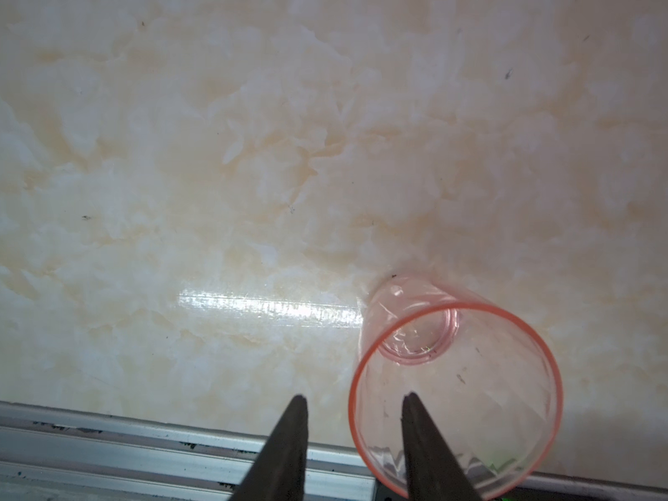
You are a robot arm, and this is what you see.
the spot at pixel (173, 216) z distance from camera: 7.7 in
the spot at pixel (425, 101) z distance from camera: 6.8 in
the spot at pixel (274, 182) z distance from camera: 7.4 in
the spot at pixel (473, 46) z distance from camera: 6.5 in
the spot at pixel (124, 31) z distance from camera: 7.1 in
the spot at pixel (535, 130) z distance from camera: 6.7 in
